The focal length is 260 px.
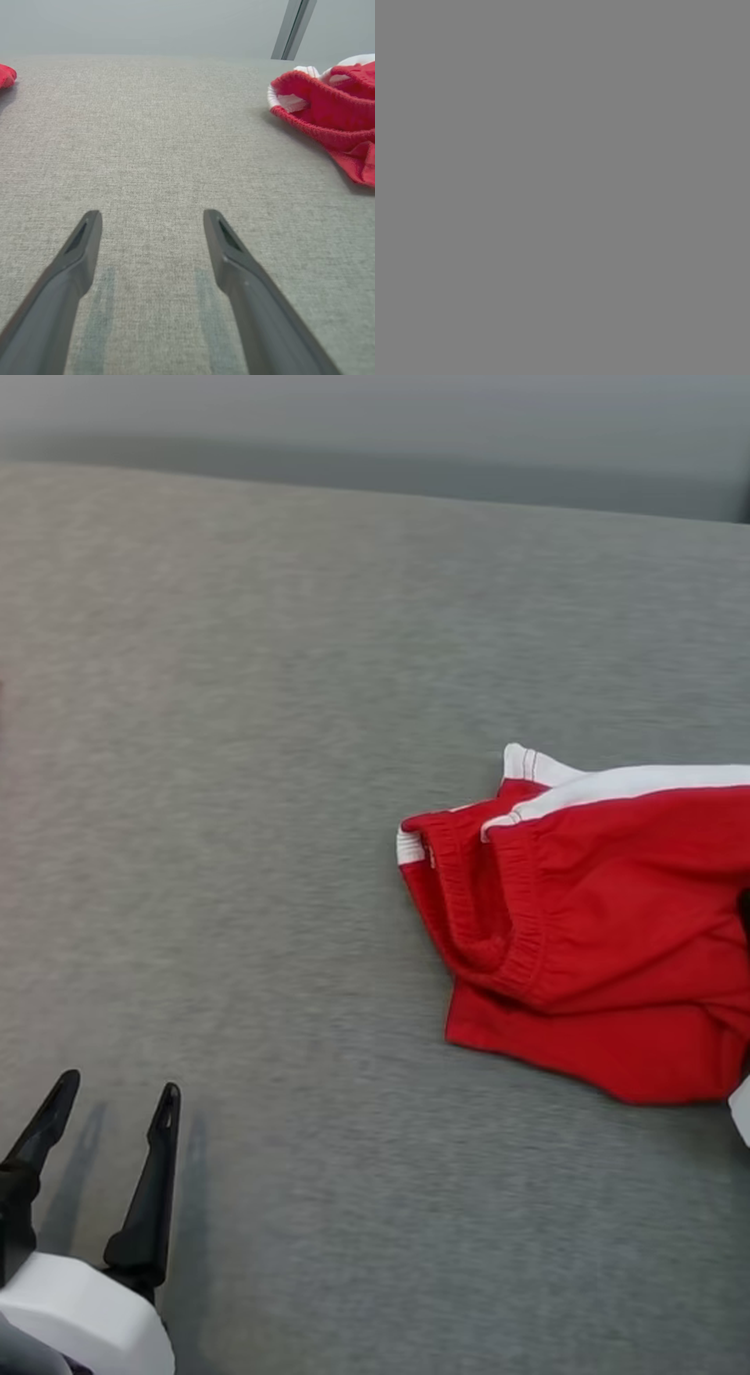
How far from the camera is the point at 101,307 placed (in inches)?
4.35

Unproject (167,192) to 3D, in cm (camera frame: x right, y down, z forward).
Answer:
(-1.2, 0.3, 16.0)

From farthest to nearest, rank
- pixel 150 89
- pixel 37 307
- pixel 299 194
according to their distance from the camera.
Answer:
pixel 150 89 > pixel 299 194 > pixel 37 307

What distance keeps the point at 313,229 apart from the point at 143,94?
18.6 centimetres

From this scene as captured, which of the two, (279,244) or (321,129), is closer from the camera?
(279,244)

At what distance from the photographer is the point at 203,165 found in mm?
180

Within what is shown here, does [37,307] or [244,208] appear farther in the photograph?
[244,208]

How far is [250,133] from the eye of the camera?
0.213m

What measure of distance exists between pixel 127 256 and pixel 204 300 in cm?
4.4

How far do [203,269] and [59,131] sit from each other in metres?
0.152

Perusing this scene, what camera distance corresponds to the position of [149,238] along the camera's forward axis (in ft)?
0.448

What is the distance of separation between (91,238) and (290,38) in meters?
0.749

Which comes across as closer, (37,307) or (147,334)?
(37,307)

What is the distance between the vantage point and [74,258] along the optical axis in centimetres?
7.3

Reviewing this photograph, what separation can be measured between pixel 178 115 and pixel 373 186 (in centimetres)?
14.8

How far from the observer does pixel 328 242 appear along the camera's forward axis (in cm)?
15.0

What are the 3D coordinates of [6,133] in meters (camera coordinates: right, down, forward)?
(-0.141, -0.043, 0.184)

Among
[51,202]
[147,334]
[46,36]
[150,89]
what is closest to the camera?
[147,334]

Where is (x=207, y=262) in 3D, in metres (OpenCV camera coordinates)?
(0.010, 0.039, 0.132)

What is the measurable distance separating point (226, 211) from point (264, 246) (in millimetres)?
28

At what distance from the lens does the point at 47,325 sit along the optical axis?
0.056 meters

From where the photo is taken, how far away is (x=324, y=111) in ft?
0.668

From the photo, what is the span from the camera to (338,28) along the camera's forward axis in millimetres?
646
